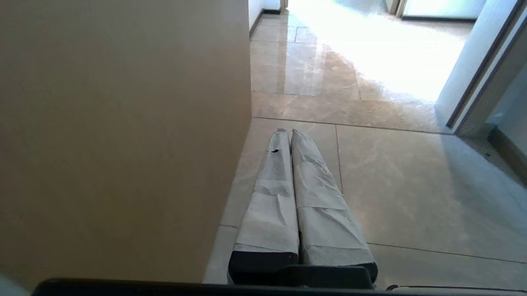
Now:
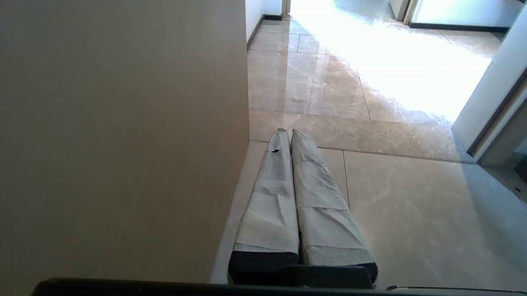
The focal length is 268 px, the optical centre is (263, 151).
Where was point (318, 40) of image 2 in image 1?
[314, 32]
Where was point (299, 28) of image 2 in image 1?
[297, 21]
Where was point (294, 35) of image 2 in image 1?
[292, 28]
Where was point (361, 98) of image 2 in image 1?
[353, 81]
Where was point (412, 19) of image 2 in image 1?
[404, 13]
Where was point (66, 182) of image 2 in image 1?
[142, 83]
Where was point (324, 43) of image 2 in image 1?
[319, 35]
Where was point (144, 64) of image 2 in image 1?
[181, 20]
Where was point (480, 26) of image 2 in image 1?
[468, 18]
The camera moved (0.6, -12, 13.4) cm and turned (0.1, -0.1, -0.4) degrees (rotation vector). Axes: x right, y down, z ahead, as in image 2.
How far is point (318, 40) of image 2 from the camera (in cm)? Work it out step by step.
Same point in image 1: (314, 32)
Lens distortion: small
With the camera's turn undone = (314, 32) rotated by (-0.1, 0.1, 0.4) degrees = (315, 33)
Disparity in y = 33 - 40 = -7 px, too small to triangulate
Depth ≈ 215.6 cm
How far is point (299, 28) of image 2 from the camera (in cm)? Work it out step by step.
Same point in image 1: (297, 21)
Lens distortion: small
With the camera's turn undone = (297, 21) rotated by (-0.1, 0.1, 0.4) degrees = (298, 22)
Disparity in y = 22 - 28 = -6 px, too small to triangulate
Depth ≈ 239.4 cm
